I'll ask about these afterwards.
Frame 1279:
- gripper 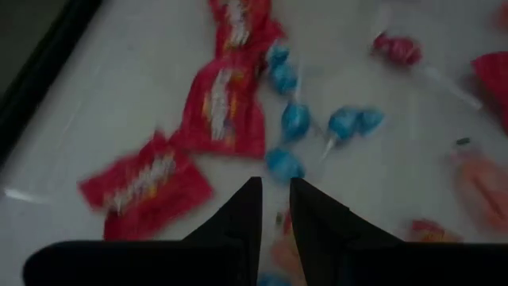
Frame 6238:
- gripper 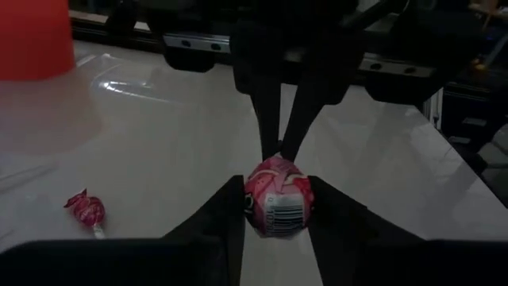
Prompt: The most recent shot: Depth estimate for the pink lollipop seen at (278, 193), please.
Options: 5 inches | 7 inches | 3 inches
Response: 3 inches

